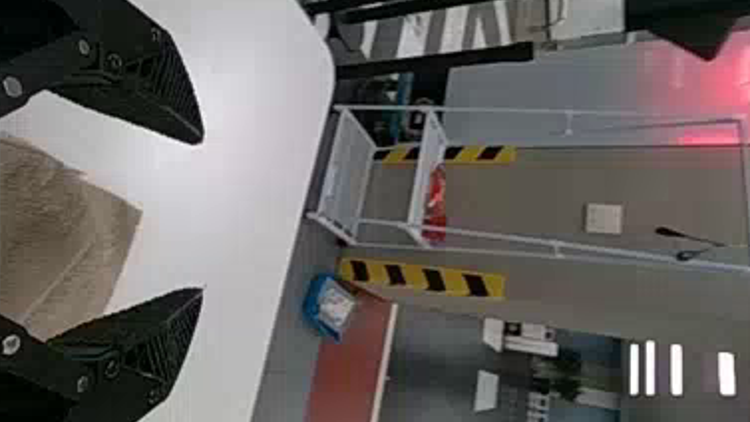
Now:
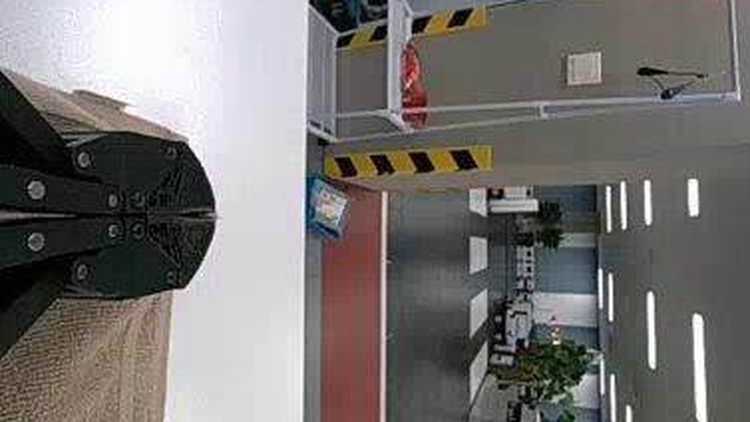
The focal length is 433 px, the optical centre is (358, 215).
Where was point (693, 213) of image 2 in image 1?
[726, 393]
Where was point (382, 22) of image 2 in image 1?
[417, 145]
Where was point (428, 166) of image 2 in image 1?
[439, 285]
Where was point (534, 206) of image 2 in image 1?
[552, 349]
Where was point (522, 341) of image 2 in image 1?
out of view
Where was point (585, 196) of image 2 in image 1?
[609, 349]
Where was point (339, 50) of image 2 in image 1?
[375, 162]
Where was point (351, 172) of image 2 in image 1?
[363, 277]
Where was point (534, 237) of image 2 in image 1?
[549, 385]
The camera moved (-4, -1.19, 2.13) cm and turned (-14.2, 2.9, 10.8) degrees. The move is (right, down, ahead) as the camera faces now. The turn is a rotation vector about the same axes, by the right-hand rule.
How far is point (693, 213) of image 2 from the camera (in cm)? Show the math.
In image 1: (726, 393)
Lens distortion: small
Without the rotation = (726, 393) rotated by (14.2, -2.9, -10.8) degrees = (689, 211)
Disparity in x = 689 - 693 = -4 px, too small to triangulate
Depth by eye ≈ 502.1 cm
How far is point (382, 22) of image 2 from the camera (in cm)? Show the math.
In image 1: (417, 145)
Lens distortion: small
Without the rotation = (417, 145) rotated by (14.2, -2.9, -10.8) degrees = (373, 20)
Disparity in x = 373 - 382 = -9 px, too small to triangulate
Depth by eye ≈ 203.2 cm
